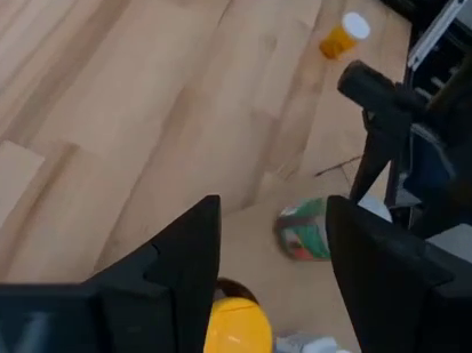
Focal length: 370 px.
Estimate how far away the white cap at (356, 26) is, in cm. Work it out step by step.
Physical span: about 4.6 cm
Endpoints: (344, 15), (366, 36)
Span in pixels = sqrt((366 - 344)^2 + (36 - 15)^2) = 30 px
Depth = focal length * physical span / span in pixels = 370 * 4.6 / 30 = 56.7 cm
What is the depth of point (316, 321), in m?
0.397
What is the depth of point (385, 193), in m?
0.556
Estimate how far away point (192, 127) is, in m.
0.456
